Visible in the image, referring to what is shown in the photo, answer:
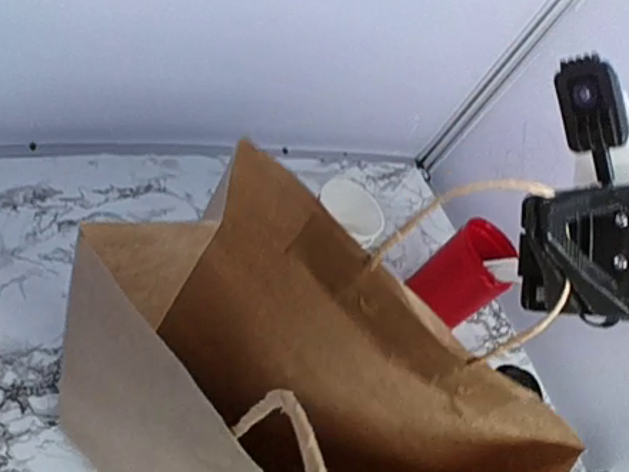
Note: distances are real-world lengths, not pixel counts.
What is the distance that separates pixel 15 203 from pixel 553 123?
853 millimetres

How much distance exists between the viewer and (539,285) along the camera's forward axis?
263 millimetres

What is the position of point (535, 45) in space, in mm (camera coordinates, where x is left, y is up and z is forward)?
(-407, 357, 786)

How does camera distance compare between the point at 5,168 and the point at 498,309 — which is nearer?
the point at 5,168

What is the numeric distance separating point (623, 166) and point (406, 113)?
0.67m

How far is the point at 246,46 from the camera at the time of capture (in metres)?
0.61

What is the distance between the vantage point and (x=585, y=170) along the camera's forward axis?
246 mm

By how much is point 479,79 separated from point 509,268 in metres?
0.46

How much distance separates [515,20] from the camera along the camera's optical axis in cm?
75.2

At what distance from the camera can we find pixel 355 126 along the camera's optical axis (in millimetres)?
851

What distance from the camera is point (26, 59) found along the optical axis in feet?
1.59

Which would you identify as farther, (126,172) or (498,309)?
(498,309)

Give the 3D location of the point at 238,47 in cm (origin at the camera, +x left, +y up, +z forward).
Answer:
(10.3, 25.3, 61.3)

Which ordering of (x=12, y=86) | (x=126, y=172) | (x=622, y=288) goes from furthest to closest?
(x=126, y=172) > (x=12, y=86) > (x=622, y=288)

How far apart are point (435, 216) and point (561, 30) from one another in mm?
427

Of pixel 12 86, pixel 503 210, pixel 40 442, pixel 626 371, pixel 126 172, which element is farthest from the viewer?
pixel 503 210

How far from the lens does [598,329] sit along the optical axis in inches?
28.22

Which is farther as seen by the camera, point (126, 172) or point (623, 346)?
point (623, 346)

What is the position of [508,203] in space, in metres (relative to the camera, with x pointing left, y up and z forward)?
(-0.368, 0.063, 0.869)

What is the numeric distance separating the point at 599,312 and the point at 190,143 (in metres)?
0.64

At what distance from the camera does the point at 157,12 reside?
0.52 metres

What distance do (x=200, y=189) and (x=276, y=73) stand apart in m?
0.20

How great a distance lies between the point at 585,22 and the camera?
70.4 centimetres
